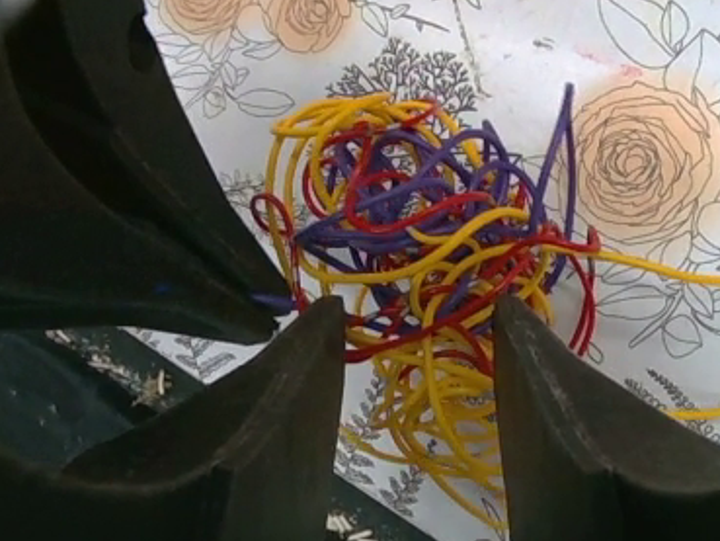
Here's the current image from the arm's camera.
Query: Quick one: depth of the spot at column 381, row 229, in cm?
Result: 14.9
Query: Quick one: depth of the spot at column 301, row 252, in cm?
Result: 16.0
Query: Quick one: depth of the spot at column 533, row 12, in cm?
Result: 19.1
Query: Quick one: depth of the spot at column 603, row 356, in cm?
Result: 18.1
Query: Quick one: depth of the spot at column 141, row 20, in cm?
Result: 10.5
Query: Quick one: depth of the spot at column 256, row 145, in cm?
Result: 23.1
